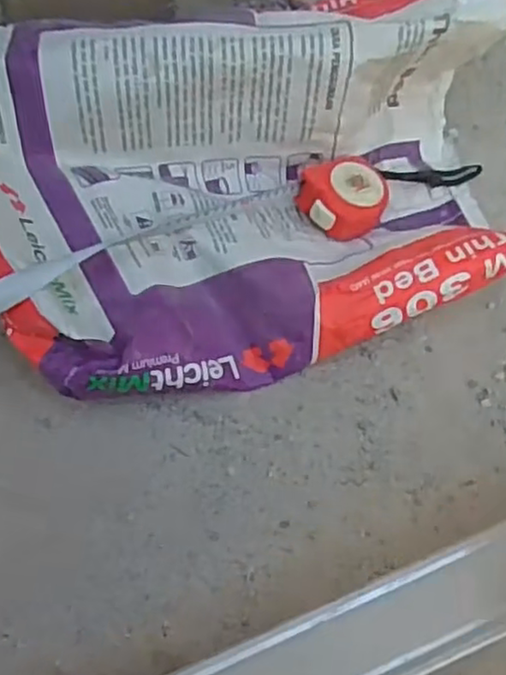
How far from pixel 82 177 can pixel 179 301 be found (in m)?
0.136

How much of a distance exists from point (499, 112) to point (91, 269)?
19.26 inches

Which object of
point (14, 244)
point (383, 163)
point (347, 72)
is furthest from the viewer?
point (383, 163)

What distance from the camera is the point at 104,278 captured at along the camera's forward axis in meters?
0.585

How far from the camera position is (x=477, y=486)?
0.588 m

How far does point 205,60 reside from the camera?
0.603 meters

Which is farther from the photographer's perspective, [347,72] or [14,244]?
[347,72]

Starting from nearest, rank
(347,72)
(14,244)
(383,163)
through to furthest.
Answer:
1. (14,244)
2. (347,72)
3. (383,163)

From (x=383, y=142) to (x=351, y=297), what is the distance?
20.5 cm

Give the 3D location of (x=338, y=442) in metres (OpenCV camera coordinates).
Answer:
(0.077, 0.095, 0.605)

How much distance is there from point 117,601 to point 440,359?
36.6 cm

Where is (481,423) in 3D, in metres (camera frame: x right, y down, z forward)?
(0.210, 0.080, 0.618)

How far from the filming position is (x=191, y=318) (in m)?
0.609

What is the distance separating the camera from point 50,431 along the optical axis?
59.3cm

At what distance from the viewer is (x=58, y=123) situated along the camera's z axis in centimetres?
61.2

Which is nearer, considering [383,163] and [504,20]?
[504,20]

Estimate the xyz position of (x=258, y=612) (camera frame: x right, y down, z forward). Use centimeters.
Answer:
(0.4, 22.8, 54.0)

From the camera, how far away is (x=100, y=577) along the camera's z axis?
537 millimetres

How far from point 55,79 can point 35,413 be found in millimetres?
285

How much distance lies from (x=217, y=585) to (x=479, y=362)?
320mm

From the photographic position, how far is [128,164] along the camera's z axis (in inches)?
25.89

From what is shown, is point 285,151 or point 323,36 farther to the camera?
point 285,151

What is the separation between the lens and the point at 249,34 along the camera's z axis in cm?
61.0
